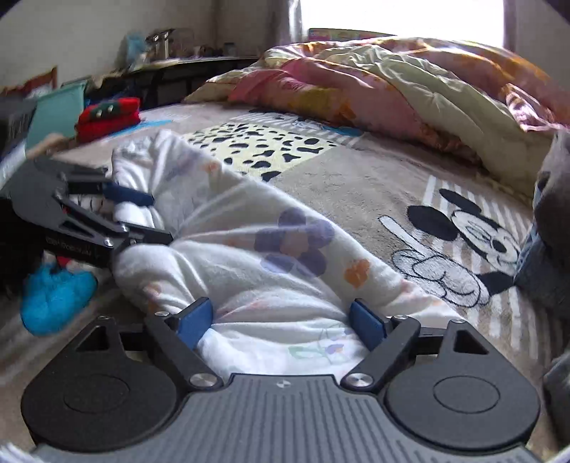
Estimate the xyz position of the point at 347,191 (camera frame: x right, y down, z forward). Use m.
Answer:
(0.080, -0.058, 0.306)

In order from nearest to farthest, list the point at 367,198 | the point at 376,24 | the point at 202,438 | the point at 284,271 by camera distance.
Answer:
the point at 202,438, the point at 284,271, the point at 367,198, the point at 376,24

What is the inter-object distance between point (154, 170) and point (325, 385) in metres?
0.29

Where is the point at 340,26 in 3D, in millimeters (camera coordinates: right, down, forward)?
(377, -1339, 1234)

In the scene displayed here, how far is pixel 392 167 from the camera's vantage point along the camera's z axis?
38.1 centimetres

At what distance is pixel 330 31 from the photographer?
4.099 ft

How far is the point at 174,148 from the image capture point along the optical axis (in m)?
0.29

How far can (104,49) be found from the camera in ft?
3.71

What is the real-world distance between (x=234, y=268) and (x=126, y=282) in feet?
0.21

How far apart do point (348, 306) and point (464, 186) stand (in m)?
0.36

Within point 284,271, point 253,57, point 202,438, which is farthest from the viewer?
point 253,57

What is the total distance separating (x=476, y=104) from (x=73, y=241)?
2.141 ft

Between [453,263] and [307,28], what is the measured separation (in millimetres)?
1783

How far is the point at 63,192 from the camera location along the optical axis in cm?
15.1

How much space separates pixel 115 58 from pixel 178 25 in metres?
0.57

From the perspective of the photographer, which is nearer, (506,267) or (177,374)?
(177,374)

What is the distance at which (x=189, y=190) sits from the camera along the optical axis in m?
0.24

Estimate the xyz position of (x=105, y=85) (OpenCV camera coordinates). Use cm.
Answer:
(-97.6, -86.2, 105.4)

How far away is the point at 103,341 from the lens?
72mm

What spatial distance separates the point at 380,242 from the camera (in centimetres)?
23.1

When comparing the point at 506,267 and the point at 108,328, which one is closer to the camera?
the point at 108,328

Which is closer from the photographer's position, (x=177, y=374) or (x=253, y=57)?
(x=177, y=374)

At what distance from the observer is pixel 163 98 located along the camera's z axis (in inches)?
65.65
